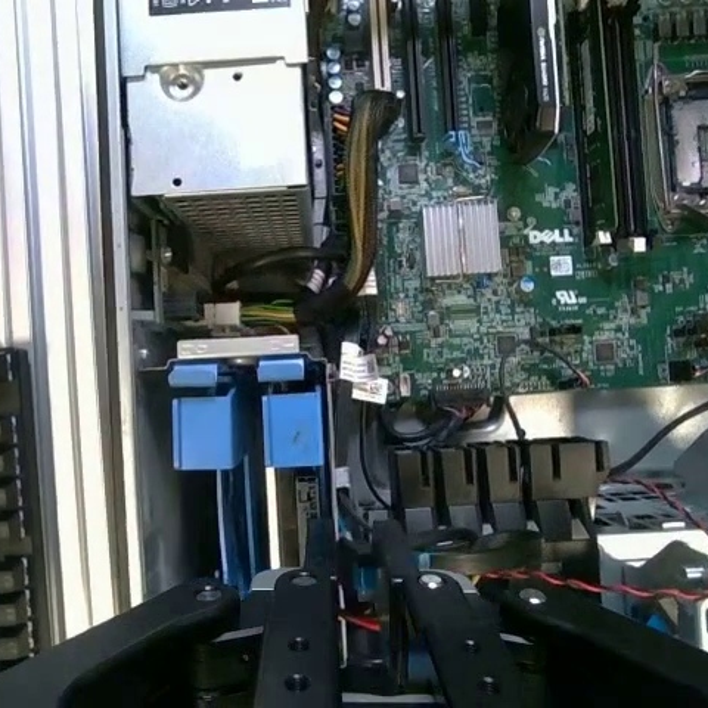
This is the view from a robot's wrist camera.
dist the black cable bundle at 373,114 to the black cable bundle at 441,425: 172 mm
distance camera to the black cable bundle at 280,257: 268 mm
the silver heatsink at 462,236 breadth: 44 mm
